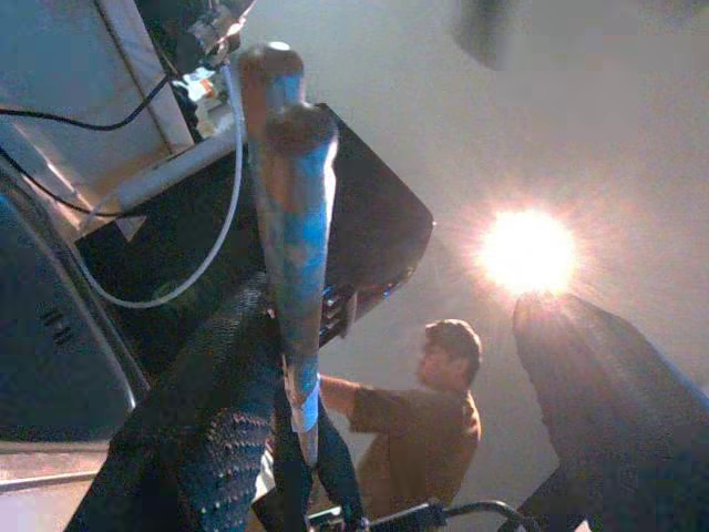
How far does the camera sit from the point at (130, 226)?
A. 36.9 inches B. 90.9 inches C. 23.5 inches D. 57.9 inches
C.
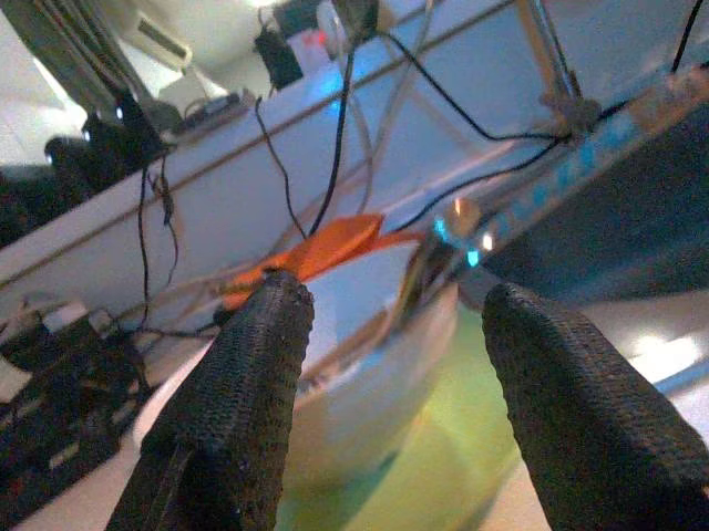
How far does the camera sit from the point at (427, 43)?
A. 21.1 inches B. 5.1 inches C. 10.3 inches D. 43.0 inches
A.
